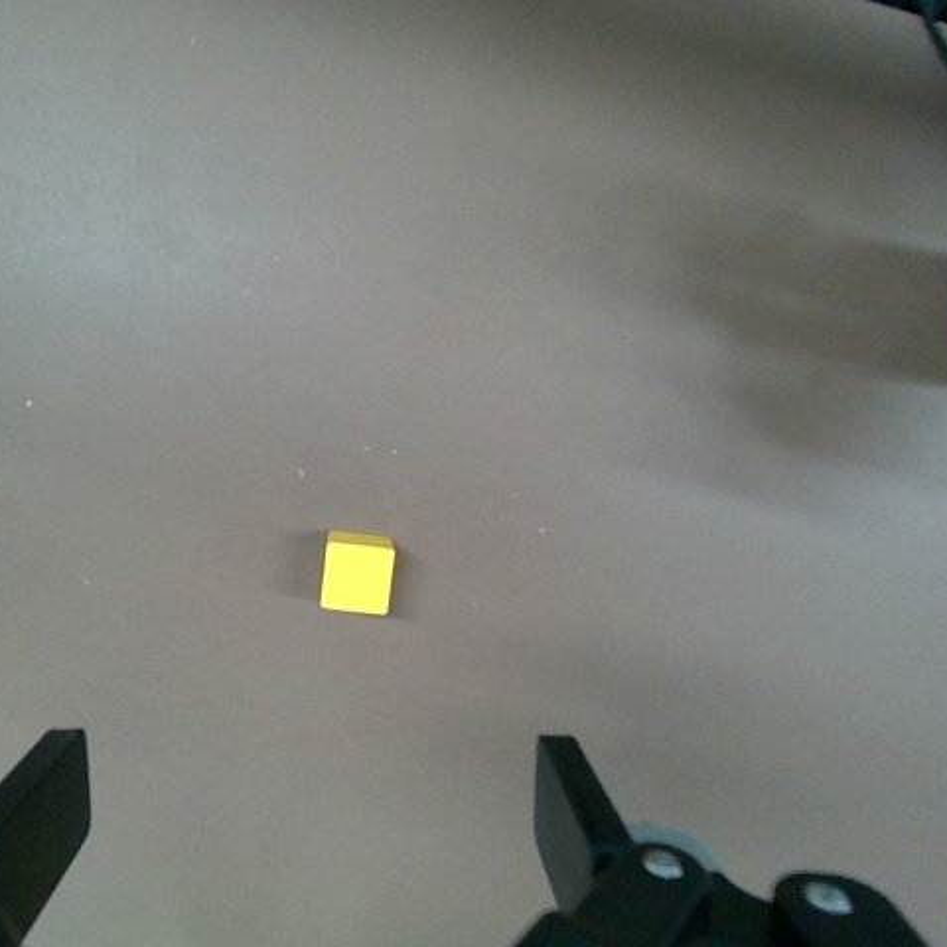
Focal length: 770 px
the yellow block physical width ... 5.0 cm.
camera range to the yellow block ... 55.8 cm.
